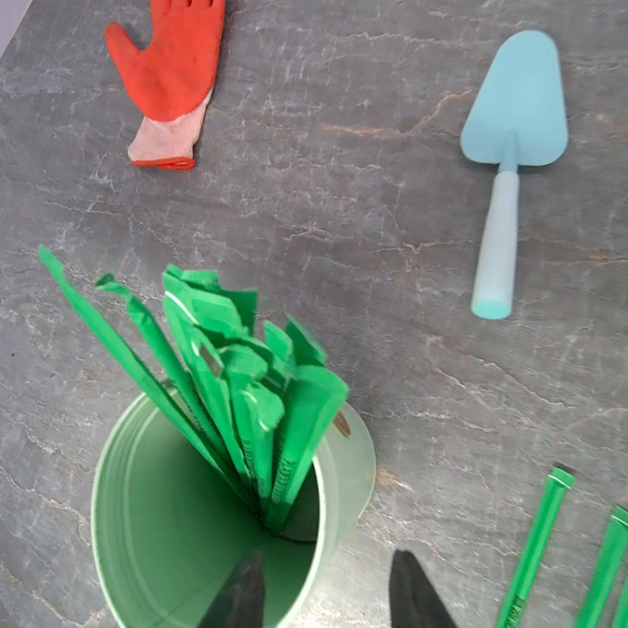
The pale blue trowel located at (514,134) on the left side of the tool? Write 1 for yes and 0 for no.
0
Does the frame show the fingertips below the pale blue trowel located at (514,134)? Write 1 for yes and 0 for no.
1.
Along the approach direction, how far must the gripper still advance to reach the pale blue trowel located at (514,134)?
About 27.5 centimeters along the axis.
